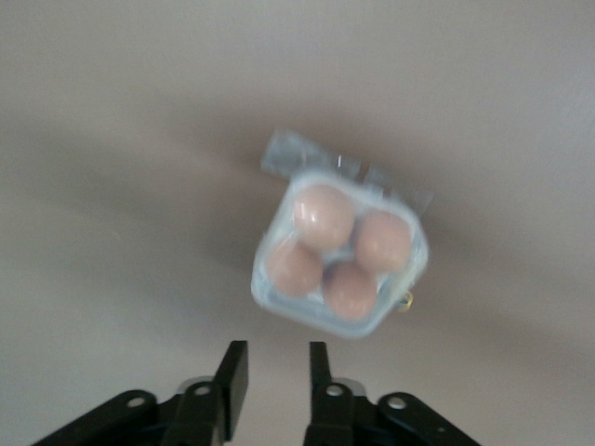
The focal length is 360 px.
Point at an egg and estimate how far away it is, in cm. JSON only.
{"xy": [323, 216], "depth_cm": 23.4}
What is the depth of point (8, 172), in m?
0.265
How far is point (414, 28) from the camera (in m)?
0.224
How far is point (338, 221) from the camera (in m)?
0.236
